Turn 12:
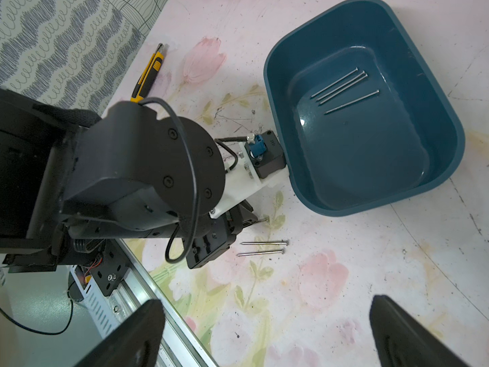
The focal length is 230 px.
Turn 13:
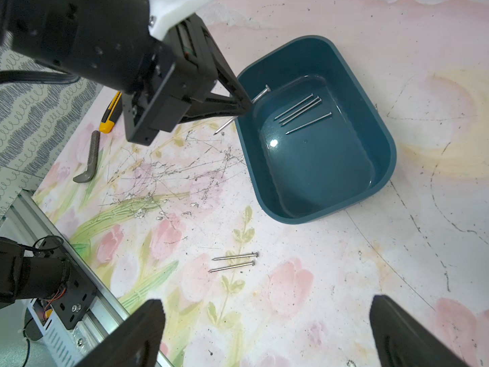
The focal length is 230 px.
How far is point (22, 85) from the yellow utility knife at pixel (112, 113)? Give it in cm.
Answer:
20.6
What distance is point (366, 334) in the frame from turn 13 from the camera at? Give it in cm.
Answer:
24.3
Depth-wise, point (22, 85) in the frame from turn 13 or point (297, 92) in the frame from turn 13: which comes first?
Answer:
point (297, 92) in the frame from turn 13
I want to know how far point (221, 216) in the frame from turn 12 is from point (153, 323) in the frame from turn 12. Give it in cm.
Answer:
14.1
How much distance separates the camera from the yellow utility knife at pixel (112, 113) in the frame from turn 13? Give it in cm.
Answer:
55.2
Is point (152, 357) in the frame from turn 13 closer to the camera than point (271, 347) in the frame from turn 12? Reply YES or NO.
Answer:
YES
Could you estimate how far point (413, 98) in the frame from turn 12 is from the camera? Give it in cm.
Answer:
24.2
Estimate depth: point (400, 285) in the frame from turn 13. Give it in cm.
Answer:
24.2
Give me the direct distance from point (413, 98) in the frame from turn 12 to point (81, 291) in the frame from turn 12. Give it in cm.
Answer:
63.3
